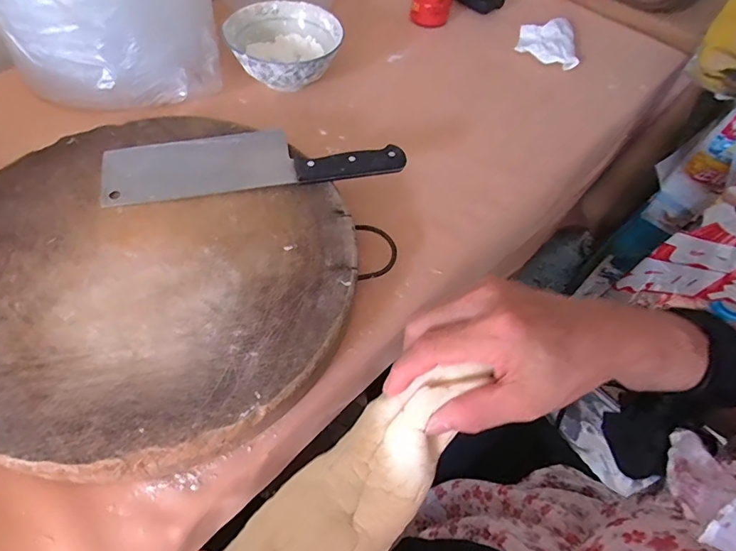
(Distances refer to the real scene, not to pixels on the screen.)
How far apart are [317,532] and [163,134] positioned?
0.410 meters

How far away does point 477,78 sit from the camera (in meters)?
0.686

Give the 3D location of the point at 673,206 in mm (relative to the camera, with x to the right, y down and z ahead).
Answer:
(522, -118, 776)

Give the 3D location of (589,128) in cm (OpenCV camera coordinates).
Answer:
(37.6, -25.0, 76.8)

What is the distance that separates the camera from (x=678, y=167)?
74.6cm

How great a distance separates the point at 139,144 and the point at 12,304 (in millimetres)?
201

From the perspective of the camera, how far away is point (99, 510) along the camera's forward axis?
0.303 metres

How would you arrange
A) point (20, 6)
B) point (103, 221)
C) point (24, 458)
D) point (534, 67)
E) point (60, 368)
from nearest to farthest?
point (24, 458) → point (60, 368) → point (103, 221) → point (20, 6) → point (534, 67)

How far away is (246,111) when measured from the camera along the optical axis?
1.868ft

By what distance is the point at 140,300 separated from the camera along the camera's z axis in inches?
13.98

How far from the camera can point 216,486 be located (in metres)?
0.320

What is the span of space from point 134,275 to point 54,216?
0.340 feet

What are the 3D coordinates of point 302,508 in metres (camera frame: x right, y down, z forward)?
(-0.035, 0.125, 0.236)

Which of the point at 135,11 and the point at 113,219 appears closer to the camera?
the point at 113,219

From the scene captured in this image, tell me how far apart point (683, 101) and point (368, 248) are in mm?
522

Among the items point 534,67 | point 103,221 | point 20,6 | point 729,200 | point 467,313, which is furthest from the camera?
point 534,67

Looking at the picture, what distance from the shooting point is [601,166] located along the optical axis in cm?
82.2

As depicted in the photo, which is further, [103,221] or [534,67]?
[534,67]

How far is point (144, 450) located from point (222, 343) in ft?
0.292

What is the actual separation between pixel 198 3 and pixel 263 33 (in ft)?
0.324

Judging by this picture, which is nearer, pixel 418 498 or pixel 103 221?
pixel 418 498

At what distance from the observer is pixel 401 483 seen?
24.2 centimetres

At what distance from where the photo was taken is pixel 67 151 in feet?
1.435
